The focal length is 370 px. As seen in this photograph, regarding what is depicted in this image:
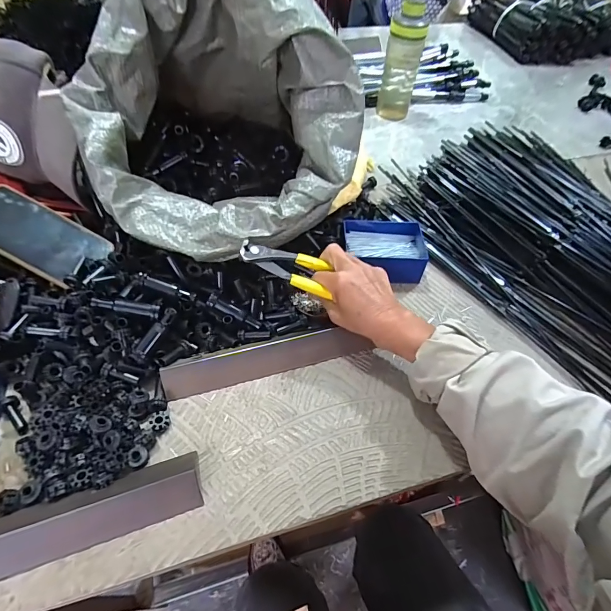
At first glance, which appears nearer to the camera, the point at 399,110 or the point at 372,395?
the point at 372,395

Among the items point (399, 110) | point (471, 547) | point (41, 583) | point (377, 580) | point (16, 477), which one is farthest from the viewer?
point (471, 547)

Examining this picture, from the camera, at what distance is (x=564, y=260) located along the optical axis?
477 mm

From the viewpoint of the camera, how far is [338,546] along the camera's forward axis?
3.224 ft

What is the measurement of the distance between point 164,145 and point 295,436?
45.6 cm

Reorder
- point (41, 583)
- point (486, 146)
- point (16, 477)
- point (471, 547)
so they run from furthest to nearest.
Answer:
point (471, 547), point (486, 146), point (16, 477), point (41, 583)

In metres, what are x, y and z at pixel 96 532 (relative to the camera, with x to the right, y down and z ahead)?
(-0.180, 0.196, 0.318)

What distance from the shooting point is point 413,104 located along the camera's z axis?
2.955 feet

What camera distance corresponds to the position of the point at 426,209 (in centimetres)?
58.1

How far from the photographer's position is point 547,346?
44.1cm

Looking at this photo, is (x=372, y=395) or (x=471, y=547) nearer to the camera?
(x=372, y=395)

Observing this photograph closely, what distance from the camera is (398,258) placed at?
50.1cm

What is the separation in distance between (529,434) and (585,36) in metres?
1.36

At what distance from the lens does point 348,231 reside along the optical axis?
20.98 inches

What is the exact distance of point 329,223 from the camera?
0.53m

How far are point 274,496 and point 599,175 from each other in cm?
84.3

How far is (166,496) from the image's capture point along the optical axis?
32.5 cm

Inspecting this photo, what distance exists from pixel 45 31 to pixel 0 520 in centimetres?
94.4

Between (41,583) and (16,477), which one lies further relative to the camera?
(16,477)

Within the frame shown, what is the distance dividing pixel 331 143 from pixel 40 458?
1.463ft

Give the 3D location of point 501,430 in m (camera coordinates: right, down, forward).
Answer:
(0.166, 0.106, 0.301)

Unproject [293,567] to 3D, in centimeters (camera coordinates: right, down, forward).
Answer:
(-1.6, 36.8, 50.1)

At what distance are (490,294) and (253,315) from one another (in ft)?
1.03
